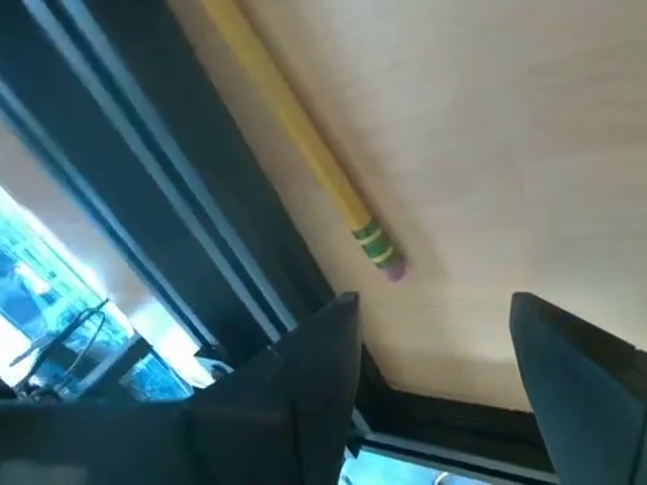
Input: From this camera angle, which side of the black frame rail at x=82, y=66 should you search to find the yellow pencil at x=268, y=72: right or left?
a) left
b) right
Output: b)
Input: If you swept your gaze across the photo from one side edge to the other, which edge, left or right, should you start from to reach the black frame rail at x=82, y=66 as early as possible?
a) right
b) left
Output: b)
